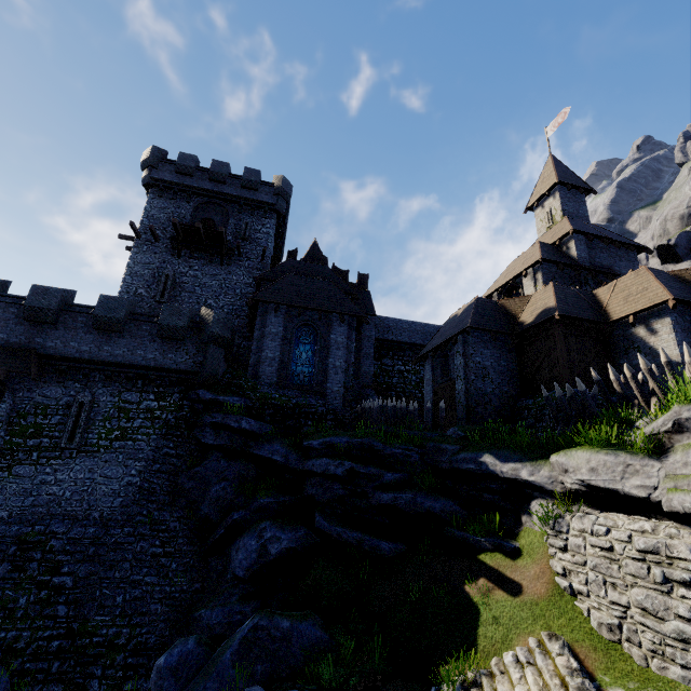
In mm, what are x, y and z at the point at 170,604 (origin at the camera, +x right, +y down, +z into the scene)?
(-7439, 10963, 14648)

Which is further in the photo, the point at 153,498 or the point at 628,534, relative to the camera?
the point at 153,498

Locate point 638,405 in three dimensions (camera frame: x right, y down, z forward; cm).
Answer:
(919, 188, 1083)

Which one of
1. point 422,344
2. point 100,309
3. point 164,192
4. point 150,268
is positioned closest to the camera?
point 100,309

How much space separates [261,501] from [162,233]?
849 inches

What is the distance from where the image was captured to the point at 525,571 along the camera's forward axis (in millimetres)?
9703

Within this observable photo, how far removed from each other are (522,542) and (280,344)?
14306 millimetres

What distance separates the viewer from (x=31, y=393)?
16.5 metres

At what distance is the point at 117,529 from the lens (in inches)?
610

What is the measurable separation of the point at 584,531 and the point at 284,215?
30411mm

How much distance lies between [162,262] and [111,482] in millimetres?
15858

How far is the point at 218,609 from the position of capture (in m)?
12.8

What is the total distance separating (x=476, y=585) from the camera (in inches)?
397

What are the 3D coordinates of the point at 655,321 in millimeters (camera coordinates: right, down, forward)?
(14263, -1116, 15875)

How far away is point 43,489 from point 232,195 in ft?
75.3

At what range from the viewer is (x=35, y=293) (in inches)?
667

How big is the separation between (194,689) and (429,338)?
104ft

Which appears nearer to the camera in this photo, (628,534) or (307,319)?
(628,534)

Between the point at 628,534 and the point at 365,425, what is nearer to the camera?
the point at 628,534

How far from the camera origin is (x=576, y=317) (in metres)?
17.3

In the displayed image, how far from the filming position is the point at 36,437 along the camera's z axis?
52.4ft

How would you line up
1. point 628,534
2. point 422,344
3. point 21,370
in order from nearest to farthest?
point 628,534 < point 21,370 < point 422,344

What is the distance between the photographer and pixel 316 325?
20.8 meters
